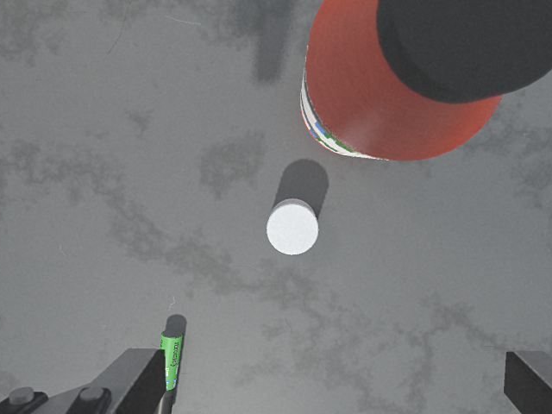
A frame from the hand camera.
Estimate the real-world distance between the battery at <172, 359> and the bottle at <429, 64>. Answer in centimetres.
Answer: A string stretched from the battery at <172, 359> to the bottle at <429, 64> would measure 21 centimeters.
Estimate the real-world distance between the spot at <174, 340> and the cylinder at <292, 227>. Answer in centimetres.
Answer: A string stretched from the spot at <174, 340> to the cylinder at <292, 227> would measure 8 centimeters.
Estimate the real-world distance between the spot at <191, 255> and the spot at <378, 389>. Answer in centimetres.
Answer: A string stretched from the spot at <191, 255> to the spot at <378, 389> would measure 12 centimeters.
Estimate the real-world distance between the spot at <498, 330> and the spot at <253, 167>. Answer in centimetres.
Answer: A string stretched from the spot at <498, 330> to the spot at <253, 167> would measure 15 centimeters.
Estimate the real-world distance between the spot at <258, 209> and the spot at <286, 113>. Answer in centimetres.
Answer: A string stretched from the spot at <258, 209> to the spot at <286, 113> would measure 5 centimeters.
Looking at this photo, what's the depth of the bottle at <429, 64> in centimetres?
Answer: The camera depth at the bottle at <429, 64> is 7 centimeters.
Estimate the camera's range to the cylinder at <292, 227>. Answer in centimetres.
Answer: From the viewpoint of this photo, the cylinder at <292, 227> is 21 centimeters away.
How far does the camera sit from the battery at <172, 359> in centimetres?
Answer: In camera coordinates, the battery at <172, 359> has a depth of 24 centimeters.
